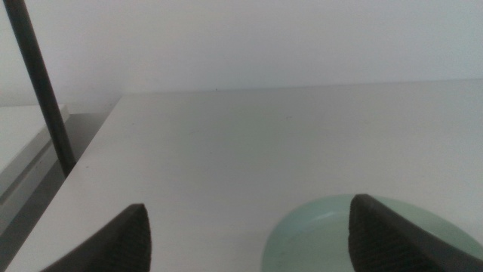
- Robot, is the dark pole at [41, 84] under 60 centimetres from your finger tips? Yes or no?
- Yes.
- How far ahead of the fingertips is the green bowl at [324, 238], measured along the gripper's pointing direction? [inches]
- The green bowl at [324, 238] lies ahead of the gripper tips, along the gripper axis, by 6.3 inches.
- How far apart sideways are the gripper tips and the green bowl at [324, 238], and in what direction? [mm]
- Compared with the fingertips, the green bowl at [324, 238] sits off to the side by 73 millimetres to the right.
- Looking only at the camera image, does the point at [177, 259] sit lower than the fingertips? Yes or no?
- Yes.
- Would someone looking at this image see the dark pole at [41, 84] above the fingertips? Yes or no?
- Yes.
